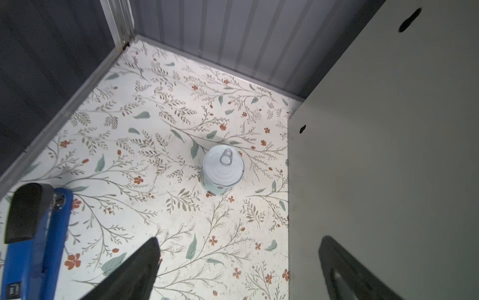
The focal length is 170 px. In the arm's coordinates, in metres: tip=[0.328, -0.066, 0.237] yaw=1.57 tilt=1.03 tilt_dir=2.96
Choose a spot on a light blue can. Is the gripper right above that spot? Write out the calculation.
Light blue can: pixel (222, 172)
Where the gripper would land: (201, 254)
Error right in the picture ≈ 0.018 m
Error up in the picture ≈ 0.113 m
Picture right, in the arm's axes = (cos(yaw), sin(yaw)) = (cos(1.57), sin(1.57)) = (0.001, 1.000)
Picture up, in the arm's axes = (-sin(yaw), cos(yaw)) = (-1.000, 0.001)
Move = error right * picture right + error up * picture up = 0.018 * (0.001, 1.000) + 0.113 * (-1.000, 0.001) = (-0.113, 0.018) m
New position = tip + move = (0.328, -0.066) + (-0.113, 0.018) = (0.215, -0.048) m
Length of the move = sqrt((-0.113)^2 + 0.018^2) = 0.114 m
Lined up (within 0.02 m)? 0.114 >= 0.02, so no
